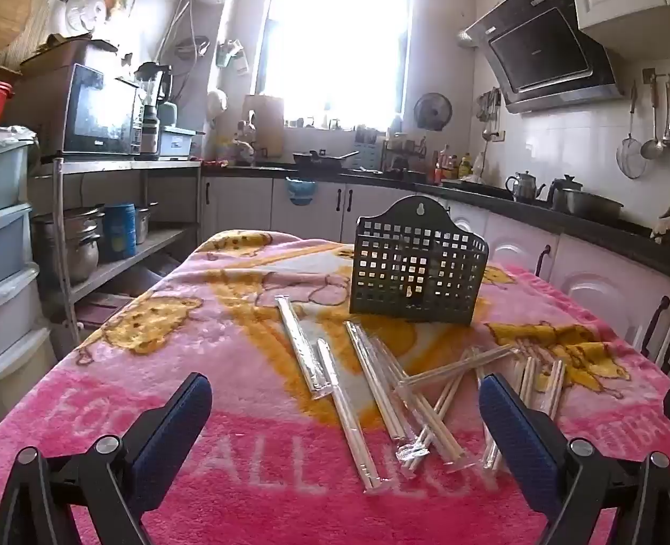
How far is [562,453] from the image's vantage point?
0.06 metres

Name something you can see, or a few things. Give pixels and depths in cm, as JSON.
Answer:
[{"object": "tabletop", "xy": [291, 535], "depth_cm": 13.8}]

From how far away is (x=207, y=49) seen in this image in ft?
5.54

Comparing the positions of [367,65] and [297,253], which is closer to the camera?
[297,253]

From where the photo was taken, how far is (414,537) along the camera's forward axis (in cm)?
14.0

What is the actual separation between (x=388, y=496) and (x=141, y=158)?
4.429 ft

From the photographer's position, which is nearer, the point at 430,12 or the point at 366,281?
the point at 366,281

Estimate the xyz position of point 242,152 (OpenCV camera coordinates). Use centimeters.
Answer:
(-61.6, -80.4, 203.8)

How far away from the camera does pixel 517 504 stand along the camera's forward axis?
15.3 cm

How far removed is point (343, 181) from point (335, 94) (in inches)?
37.31

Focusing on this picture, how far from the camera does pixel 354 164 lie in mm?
2278

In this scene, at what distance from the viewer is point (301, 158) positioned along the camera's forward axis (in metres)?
1.82

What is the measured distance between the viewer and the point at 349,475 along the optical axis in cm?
18.7

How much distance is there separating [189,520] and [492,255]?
1106mm

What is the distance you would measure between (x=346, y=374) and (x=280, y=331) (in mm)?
106

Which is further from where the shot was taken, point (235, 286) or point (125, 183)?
point (125, 183)

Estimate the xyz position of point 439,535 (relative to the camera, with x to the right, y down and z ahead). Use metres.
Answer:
(0.060, 0.153, 0.139)

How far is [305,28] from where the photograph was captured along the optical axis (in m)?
2.07
